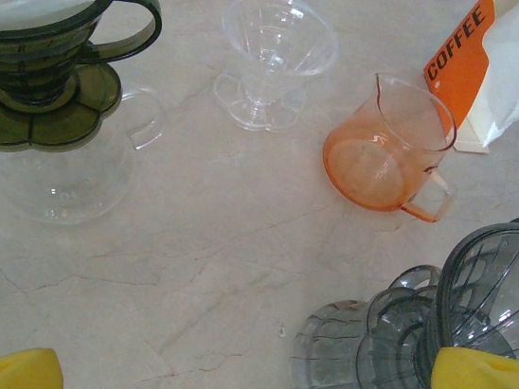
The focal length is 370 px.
What forward advance puts the fingertips level with the grey dripper at pixel [506, 283]? Reply in plain English.
=> Only counting the approach direction, the grey dripper at pixel [506, 283] is forward of the fingertip plane by 0.08 m.
Give the horizontal offset in the image from the fingertips to the grey dripper at pixel [506, 283]. Reply in plain English.
=> The left/right gap between the gripper fingers and the grey dripper at pixel [506, 283] measures 0.12 m to the right.
